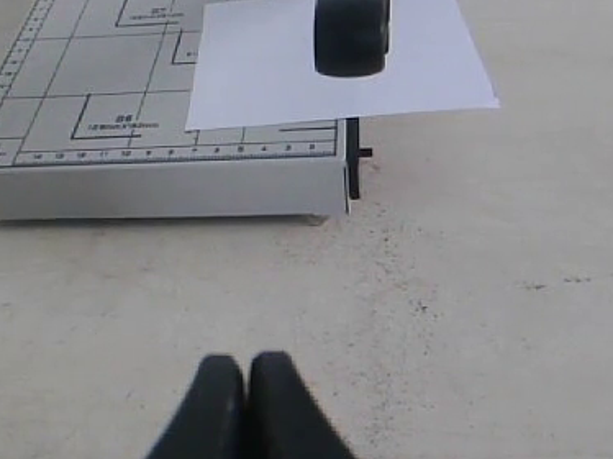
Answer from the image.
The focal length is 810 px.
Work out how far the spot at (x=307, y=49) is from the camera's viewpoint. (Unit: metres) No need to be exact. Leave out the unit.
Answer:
0.38
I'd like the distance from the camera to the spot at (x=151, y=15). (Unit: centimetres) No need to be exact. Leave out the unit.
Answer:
42
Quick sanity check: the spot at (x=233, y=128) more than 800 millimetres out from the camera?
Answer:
no
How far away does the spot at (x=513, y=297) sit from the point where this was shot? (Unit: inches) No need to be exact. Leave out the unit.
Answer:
13
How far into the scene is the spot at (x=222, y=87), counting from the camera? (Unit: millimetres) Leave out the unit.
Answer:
367
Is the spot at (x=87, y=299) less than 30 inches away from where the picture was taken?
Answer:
yes
